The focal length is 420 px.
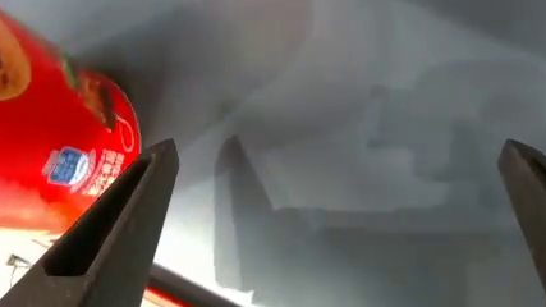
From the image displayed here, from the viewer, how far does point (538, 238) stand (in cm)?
9.8

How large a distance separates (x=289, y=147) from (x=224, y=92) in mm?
34

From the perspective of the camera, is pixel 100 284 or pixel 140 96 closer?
pixel 100 284

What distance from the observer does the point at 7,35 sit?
114mm

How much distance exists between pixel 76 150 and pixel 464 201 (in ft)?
0.447

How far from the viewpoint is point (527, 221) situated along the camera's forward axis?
104 millimetres

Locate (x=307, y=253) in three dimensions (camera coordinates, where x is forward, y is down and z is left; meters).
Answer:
(0.153, 0.037, -0.013)

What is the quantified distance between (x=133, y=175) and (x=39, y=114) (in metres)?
0.036

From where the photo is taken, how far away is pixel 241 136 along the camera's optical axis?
0.165m

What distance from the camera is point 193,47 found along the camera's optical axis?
17.4 cm

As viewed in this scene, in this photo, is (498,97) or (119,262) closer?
(119,262)

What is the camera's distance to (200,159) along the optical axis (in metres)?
0.164

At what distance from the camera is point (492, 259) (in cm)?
14.8

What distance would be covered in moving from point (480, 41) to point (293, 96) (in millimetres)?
79

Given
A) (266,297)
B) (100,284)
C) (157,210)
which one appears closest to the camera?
(100,284)

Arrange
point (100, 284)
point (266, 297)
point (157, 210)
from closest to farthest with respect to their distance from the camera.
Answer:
point (100, 284) < point (157, 210) < point (266, 297)

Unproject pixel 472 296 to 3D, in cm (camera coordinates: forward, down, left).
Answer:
(14.5, 5.2, -7.3)

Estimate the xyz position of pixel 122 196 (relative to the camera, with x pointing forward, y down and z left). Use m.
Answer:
(0.100, 0.010, 0.035)

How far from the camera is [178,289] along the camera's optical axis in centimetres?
15.6

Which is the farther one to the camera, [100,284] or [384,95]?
[384,95]

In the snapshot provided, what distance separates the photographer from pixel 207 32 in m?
0.175

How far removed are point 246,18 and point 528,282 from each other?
0.149m

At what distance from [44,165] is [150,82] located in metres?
0.060
